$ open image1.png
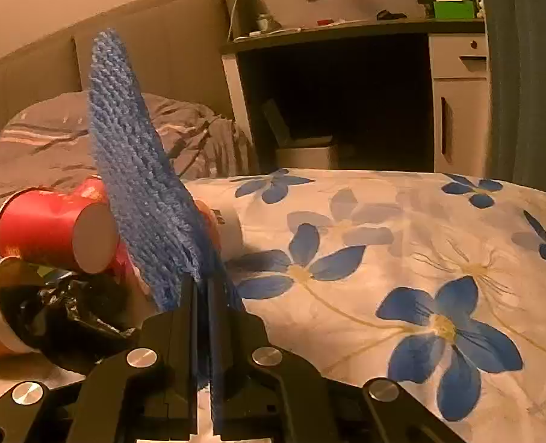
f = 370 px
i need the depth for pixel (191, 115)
~1.4 m

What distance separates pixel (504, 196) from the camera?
~0.3 m

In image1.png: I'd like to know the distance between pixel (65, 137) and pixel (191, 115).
~0.6 m

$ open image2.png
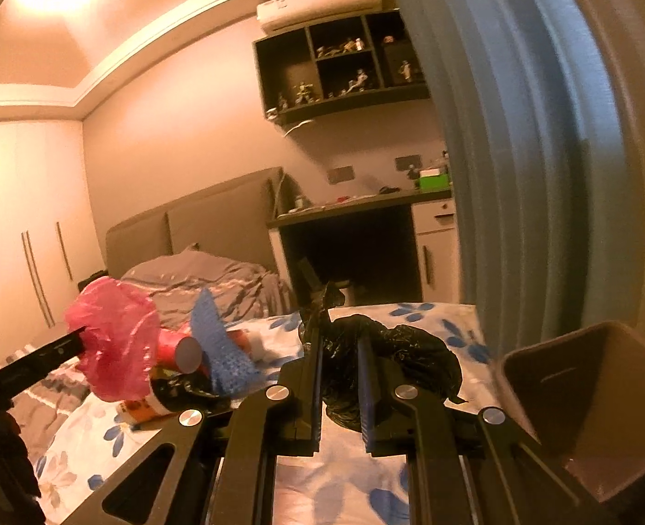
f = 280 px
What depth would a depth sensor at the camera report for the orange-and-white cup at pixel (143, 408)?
~0.3 m

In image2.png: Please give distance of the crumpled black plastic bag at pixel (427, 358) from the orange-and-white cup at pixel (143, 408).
~0.4 m

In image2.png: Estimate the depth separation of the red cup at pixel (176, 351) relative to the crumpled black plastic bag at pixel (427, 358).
~0.2 m

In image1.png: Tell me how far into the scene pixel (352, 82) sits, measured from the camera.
~1.4 m

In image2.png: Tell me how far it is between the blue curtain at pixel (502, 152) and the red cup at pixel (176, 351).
~0.9 m

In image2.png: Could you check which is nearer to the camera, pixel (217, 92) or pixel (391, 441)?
pixel (391, 441)

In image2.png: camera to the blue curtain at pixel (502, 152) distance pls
~0.6 m

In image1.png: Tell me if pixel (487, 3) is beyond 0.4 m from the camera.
yes

